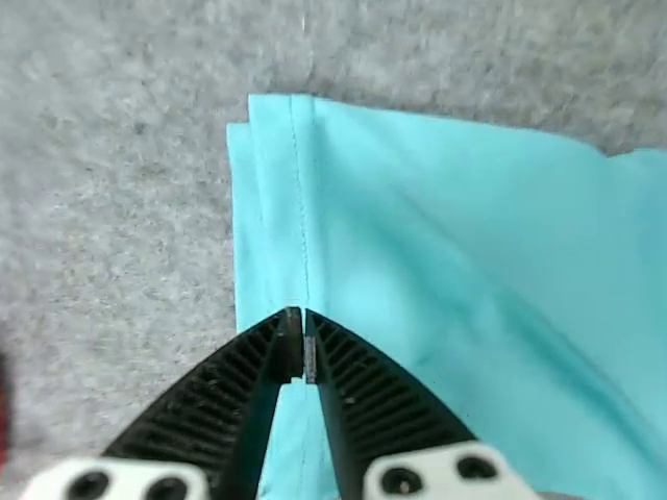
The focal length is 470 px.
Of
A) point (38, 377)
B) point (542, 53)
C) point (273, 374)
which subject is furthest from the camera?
point (38, 377)

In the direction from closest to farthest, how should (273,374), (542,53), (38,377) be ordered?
(273,374), (542,53), (38,377)

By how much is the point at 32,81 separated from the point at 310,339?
0.383 ft

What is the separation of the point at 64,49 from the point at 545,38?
0.147m

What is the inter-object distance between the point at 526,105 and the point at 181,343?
0.146 metres

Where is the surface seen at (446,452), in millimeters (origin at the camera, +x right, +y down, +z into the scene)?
(20, 34, 77)

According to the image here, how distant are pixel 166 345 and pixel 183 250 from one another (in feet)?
0.128

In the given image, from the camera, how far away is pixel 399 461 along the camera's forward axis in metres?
0.074

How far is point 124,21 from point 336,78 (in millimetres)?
65

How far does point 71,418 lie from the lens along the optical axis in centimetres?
18.7

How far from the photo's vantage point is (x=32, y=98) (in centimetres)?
14.8

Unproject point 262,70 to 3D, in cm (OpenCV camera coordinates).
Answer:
(-1.8, -5.4, 14.8)

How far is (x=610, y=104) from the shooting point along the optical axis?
0.502ft

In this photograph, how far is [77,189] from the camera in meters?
0.158

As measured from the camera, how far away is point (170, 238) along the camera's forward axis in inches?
6.45

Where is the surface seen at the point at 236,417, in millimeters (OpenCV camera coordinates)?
(-16, 32, 88)

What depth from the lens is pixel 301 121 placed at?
0.477 feet

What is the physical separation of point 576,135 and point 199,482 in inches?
5.85

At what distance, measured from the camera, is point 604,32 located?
14.6 cm

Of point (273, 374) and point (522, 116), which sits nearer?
point (273, 374)

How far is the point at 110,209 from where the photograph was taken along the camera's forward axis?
16.0cm

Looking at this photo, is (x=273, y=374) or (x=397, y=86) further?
(x=397, y=86)
